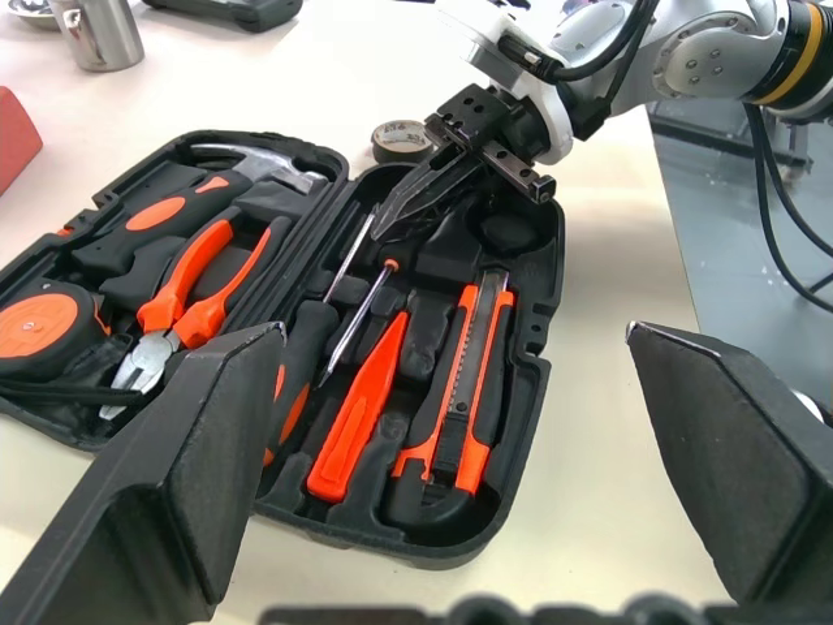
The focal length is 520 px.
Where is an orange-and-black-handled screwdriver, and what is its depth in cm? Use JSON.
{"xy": [444, 456], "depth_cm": 22.1}
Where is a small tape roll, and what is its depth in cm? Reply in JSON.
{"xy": [400, 142], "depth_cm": 40.8}
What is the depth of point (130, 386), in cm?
23.8
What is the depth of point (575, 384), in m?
0.266
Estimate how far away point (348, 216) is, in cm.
32.0
